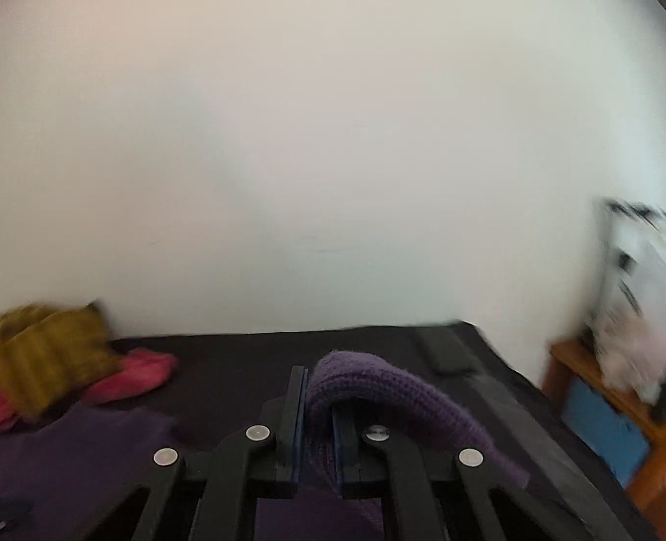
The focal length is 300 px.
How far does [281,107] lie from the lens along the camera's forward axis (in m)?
0.478

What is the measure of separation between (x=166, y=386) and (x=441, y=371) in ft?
1.513

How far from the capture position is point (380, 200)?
0.548 meters

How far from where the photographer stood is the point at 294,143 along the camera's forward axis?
50.1cm

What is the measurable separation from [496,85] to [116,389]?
3.141 ft

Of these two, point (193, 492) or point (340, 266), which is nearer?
point (193, 492)

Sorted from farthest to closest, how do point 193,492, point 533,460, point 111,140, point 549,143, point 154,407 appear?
point 549,143 → point 111,140 → point 154,407 → point 533,460 → point 193,492

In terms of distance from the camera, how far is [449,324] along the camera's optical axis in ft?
2.009

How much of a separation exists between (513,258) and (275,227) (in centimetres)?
53.4

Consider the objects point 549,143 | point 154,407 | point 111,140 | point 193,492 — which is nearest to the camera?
point 193,492

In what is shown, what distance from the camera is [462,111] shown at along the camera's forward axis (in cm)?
51.3

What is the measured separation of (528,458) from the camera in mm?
255

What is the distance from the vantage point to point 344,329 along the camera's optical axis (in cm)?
60.5

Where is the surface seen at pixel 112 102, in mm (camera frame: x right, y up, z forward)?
(-436, 355, 417)

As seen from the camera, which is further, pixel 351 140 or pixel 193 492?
pixel 351 140

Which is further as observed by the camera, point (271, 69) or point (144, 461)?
point (271, 69)

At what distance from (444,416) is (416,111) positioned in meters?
0.563

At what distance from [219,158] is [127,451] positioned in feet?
1.607

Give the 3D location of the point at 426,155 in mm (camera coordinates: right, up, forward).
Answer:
(180, 222, 532)

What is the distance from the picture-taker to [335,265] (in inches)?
22.53

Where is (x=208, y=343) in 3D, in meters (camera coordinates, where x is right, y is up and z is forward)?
(-0.247, -0.143, 0.547)

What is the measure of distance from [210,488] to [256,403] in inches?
15.18

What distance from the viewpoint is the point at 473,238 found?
591 millimetres
